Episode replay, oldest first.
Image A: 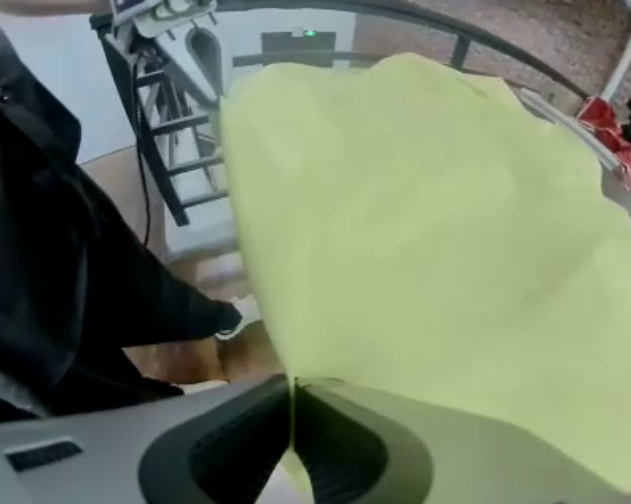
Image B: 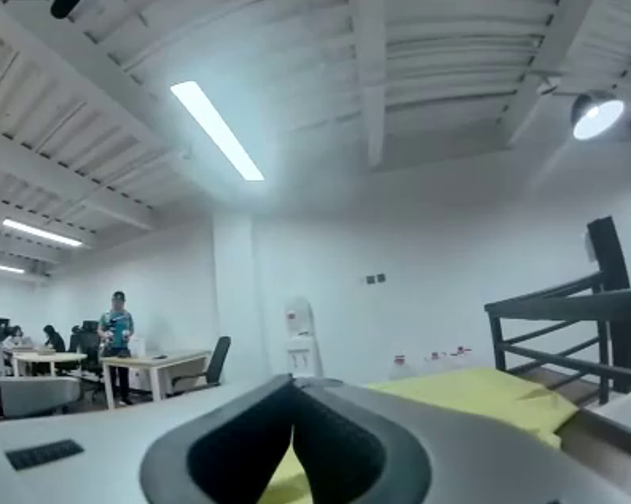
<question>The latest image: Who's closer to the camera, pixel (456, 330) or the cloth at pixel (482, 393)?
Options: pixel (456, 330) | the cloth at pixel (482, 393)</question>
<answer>the cloth at pixel (482, 393)</answer>
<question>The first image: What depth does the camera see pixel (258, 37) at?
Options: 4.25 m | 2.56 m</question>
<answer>4.25 m</answer>
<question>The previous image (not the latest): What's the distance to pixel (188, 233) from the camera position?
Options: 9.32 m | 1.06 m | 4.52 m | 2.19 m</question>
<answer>1.06 m</answer>
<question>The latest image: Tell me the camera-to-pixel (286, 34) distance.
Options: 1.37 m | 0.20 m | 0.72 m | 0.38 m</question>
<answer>1.37 m</answer>
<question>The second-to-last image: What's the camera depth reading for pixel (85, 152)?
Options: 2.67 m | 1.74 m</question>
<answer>1.74 m</answer>
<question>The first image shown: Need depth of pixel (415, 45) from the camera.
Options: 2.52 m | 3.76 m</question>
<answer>3.76 m</answer>
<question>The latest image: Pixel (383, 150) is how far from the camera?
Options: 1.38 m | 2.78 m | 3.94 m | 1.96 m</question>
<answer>2.78 m</answer>
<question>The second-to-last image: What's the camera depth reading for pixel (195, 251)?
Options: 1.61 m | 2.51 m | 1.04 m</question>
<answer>1.04 m</answer>
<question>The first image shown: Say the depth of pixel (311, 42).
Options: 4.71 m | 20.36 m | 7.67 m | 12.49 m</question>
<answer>4.71 m</answer>
